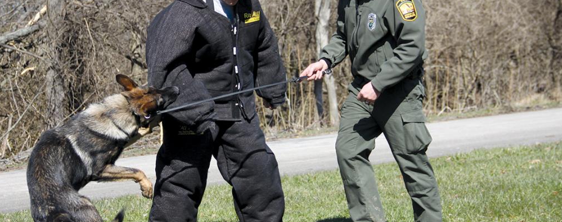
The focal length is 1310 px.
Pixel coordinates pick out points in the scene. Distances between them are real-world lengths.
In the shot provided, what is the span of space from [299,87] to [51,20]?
7777 millimetres

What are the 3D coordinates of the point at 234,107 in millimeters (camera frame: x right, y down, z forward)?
(-312, -24, 8865)

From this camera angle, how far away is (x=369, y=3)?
873 centimetres

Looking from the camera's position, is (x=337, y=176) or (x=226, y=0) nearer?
(x=226, y=0)

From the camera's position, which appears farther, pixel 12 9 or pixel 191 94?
pixel 12 9

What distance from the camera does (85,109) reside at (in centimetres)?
900

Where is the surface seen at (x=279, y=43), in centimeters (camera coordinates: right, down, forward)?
(-4, -131, 2536)

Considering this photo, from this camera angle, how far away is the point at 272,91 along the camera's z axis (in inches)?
372

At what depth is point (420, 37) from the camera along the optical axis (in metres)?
8.46

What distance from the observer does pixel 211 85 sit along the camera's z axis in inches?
343

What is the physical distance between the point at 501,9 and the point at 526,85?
3123 millimetres

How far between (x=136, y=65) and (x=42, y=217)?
14.0 metres

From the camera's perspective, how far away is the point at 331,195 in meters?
13.2

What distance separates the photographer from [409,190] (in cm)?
908

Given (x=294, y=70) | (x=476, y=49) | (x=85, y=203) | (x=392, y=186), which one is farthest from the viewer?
(x=476, y=49)

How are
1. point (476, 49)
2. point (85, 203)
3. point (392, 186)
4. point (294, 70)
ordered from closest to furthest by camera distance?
point (85, 203) → point (392, 186) → point (294, 70) → point (476, 49)

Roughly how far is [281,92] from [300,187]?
4728 mm

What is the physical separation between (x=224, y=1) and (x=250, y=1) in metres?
0.42

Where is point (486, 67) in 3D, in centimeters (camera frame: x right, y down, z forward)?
(500, -105, 3200)

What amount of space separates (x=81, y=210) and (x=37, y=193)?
283 millimetres

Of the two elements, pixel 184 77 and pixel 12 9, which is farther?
pixel 12 9

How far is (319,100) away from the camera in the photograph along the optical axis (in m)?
26.4

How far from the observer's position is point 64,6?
19.6 m
